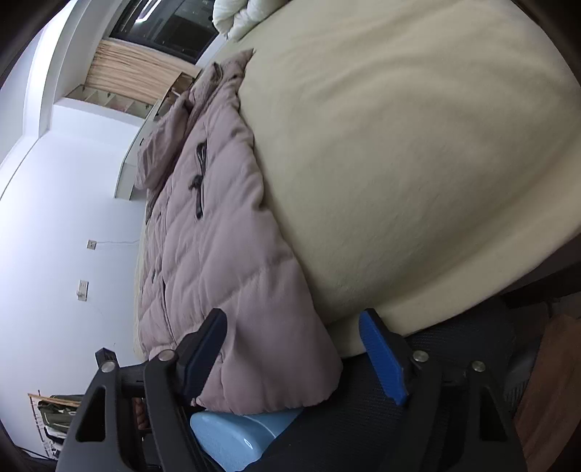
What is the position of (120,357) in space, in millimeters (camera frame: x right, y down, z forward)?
(-1280, 799, 1146)

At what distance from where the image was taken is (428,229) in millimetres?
85

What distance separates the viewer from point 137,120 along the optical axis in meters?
1.788

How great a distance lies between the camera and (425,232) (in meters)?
0.086

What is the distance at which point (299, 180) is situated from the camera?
13.4 centimetres

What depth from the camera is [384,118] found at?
0.101 m

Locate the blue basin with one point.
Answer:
(232, 432)

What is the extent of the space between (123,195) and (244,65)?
7.032 ft

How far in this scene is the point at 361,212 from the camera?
0.347 ft

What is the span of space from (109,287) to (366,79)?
6.571ft

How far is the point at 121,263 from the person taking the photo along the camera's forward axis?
1517 millimetres

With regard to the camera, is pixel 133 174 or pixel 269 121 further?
pixel 133 174

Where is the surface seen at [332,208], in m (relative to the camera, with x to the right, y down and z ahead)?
(0.022, -0.022, 0.117)

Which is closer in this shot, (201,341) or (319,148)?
(201,341)

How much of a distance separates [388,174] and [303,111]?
0.306 ft

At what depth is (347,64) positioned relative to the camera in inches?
4.87

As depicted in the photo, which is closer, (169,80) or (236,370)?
(236,370)

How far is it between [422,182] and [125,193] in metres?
2.413
